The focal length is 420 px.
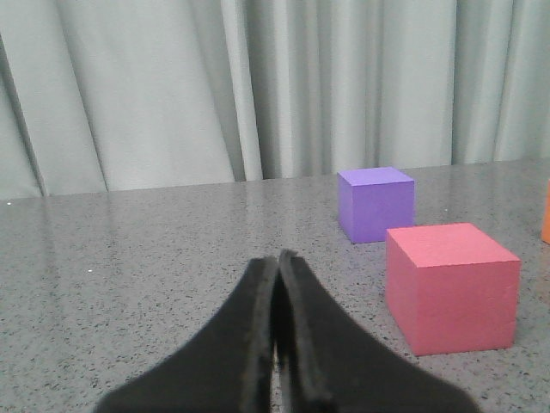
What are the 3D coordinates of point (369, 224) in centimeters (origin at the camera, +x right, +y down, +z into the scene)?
(9.1, 3.7, 40.9)

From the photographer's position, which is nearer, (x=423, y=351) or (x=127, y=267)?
(x=423, y=351)

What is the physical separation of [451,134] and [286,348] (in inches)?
26.30

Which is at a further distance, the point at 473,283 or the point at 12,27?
the point at 12,27

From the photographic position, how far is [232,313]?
0.267 feet

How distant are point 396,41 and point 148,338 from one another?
552mm

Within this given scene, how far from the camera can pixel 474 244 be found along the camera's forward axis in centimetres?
26.2

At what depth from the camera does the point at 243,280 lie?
3.87 inches

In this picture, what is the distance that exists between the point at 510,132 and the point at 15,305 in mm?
699

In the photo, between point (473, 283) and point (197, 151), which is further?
point (197, 151)

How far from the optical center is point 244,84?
0.627 metres

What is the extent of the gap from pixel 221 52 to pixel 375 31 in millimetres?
238

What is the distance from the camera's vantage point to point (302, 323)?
0.078 m

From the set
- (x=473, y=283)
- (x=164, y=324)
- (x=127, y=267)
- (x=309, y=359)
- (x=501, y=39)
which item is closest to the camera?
(x=309, y=359)

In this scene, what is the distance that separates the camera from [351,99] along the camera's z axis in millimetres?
648

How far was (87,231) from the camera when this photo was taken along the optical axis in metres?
0.498

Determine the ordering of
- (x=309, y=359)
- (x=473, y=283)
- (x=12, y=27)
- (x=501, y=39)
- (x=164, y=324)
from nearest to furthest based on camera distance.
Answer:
1. (x=309, y=359)
2. (x=473, y=283)
3. (x=164, y=324)
4. (x=12, y=27)
5. (x=501, y=39)

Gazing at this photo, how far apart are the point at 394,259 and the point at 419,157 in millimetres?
442

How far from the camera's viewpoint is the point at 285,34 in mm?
614

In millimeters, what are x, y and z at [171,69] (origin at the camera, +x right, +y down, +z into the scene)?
(-152, -172, 618)

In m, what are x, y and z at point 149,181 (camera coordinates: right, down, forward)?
(-0.199, -0.008, 0.666)

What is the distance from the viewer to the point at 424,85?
0.651 metres

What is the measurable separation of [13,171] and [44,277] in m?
0.326
